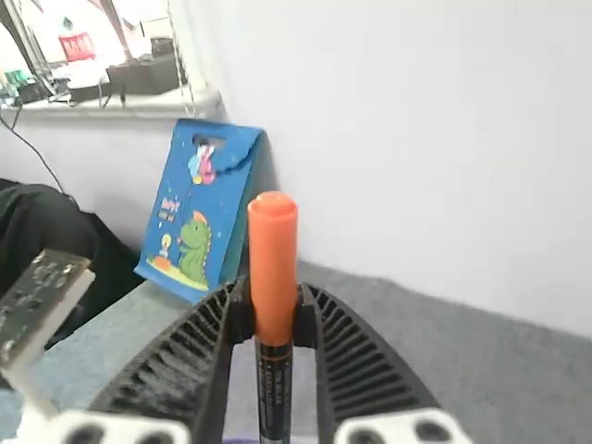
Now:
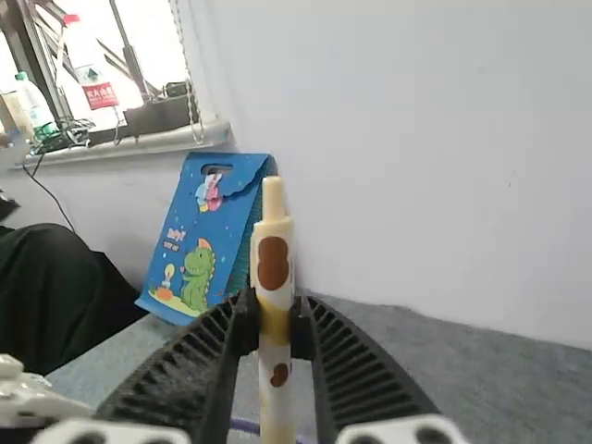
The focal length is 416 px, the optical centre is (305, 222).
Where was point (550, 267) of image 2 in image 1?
[522, 256]
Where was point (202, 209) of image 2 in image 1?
[195, 181]
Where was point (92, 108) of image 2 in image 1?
[70, 60]
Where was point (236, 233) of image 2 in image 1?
[231, 209]
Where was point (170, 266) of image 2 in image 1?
[167, 237]
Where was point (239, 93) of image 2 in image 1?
[230, 68]
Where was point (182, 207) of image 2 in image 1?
[175, 178]
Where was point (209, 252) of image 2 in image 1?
[205, 225]
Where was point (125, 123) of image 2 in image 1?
[108, 80]
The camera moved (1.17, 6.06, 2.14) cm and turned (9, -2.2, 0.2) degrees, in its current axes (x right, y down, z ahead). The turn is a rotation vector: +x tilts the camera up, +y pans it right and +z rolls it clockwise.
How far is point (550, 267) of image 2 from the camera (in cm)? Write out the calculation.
In image 1: (522, 256)
Lens distortion: small
With the camera's turn undone = (522, 256) rotated by (-9, 2.2, -0.2) degrees = (549, 324)
Parallax in y = 324 − 267 = 57 px
Pixels from centre = 324 − 222 = 102 px
Depth = (focal length × move down − pixels from centre × move ahead) / parallax = (416 × 6.06 − 102 × 2.14) / 57 = (2520.96 − 218.28) / 57 = 2302.68 / 57 = 40.4 cm
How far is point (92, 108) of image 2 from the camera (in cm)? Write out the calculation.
In image 1: (70, 60)
Lens distortion: small
With the camera's turn undone = (70, 60) rotated by (-9, 2.2, -0.2) degrees = (100, 135)
Parallax in y = 135 − 108 = 27 px
Pixels from centre = 135 − 222 = -87 px
Depth = (focal length × move down − pixels from centre × move ahead) / parallax = (416 × 6.06 − (-87) × 2.14) / 27 = (2520.96 − (-186.18)) / 27 = 2707.14 / 27 = 100.3 cm
